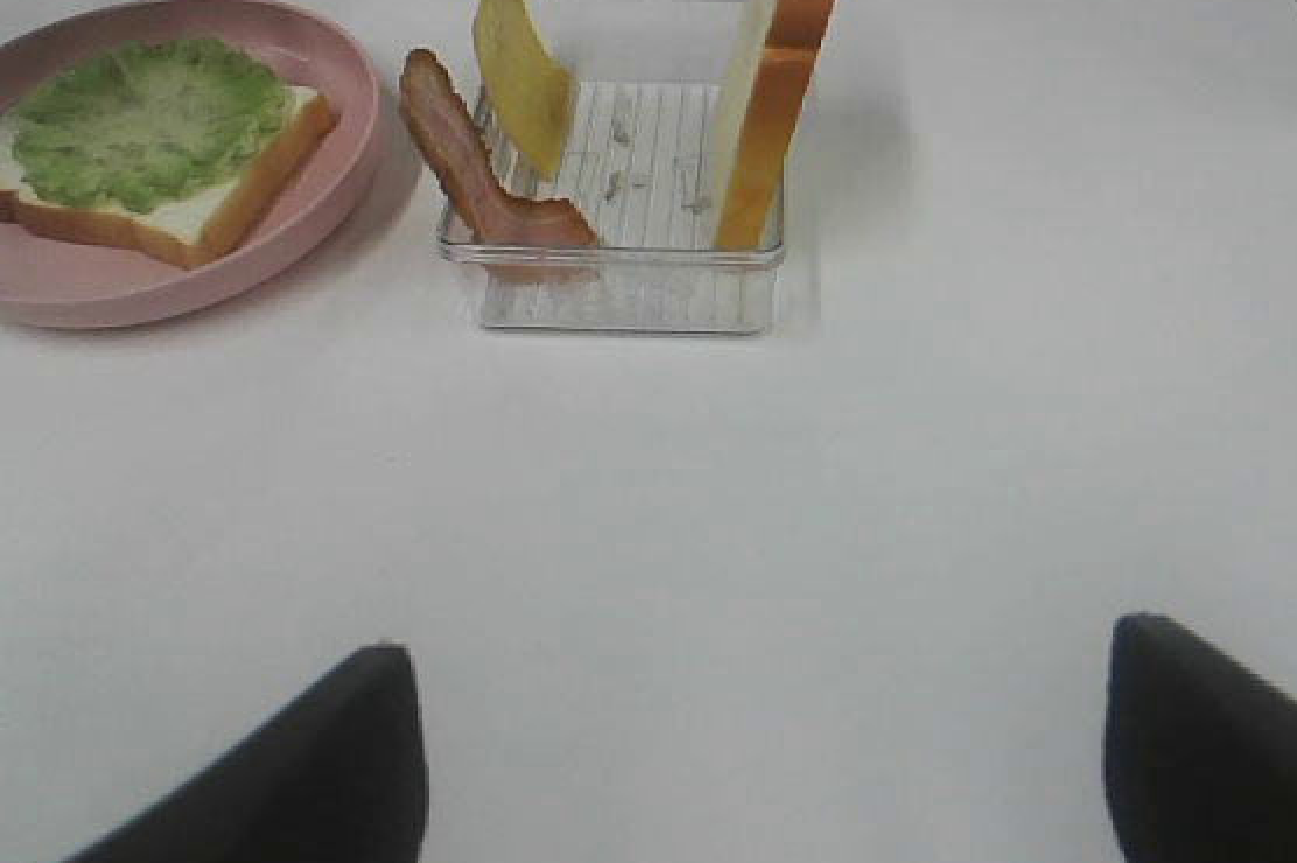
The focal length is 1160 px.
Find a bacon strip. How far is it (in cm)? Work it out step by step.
Location: (500, 218)
Opposite edges: (399, 87), (547, 245)
Span in pixels = √((547 - 399)² + (245 - 87)²) = 216 px
Physical span ≈ 7.9 cm
Depth = focal length · physical span / span in pixels = 1160 · 7.9 / 216 = 42.4 cm
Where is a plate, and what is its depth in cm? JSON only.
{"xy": [54, 285], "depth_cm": 48.5}
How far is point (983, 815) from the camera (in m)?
0.348
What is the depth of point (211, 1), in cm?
57.2
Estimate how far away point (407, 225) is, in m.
0.516
